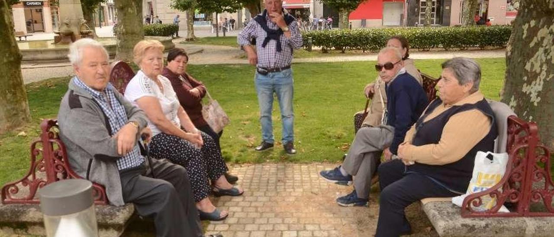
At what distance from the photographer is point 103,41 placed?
22.9 metres

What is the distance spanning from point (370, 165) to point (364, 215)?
0.46m

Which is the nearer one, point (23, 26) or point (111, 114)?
point (111, 114)

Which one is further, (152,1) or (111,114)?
(152,1)

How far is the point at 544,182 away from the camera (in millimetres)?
3637

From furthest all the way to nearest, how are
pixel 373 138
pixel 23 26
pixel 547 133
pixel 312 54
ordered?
pixel 23 26
pixel 312 54
pixel 547 133
pixel 373 138

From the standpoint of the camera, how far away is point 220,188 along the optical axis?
4.55 m

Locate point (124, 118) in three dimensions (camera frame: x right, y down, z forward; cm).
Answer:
(-111, 0, 332)

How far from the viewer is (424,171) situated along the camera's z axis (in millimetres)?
3320

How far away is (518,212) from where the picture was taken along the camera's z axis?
309cm

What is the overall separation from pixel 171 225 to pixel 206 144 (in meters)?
1.25

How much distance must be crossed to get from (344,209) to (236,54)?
604 inches

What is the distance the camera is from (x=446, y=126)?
309 cm

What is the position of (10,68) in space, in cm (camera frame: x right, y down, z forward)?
(-390, -72, 667)

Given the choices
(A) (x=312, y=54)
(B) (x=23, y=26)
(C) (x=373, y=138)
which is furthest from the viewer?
(B) (x=23, y=26)

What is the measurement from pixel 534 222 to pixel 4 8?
7367 millimetres

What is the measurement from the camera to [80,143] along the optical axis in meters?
2.97

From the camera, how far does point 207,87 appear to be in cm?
1100

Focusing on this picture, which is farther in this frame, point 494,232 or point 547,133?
point 547,133

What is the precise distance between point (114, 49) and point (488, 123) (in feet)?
55.1

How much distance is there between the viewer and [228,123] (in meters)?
5.09

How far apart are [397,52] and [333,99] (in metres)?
5.15

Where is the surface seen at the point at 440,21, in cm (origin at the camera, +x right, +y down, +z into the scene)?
(1585, -936, 4416)
